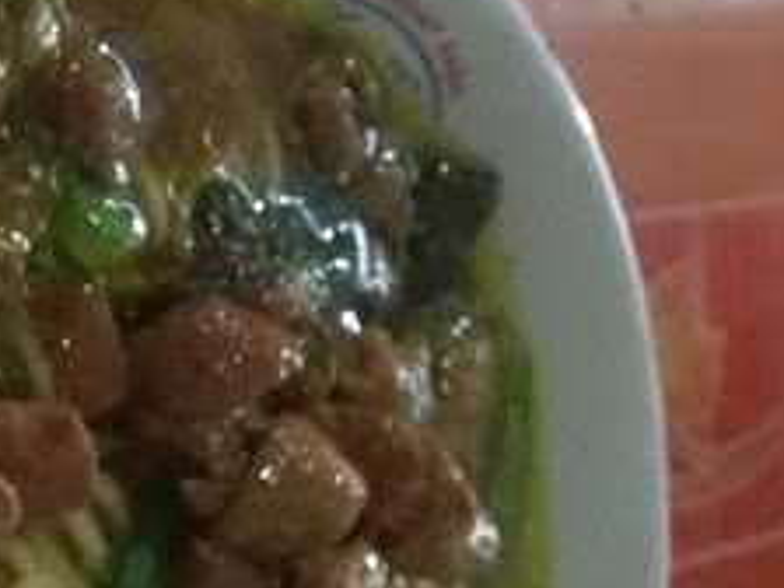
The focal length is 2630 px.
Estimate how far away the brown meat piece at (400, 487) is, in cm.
34.1
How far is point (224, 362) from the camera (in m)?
0.320
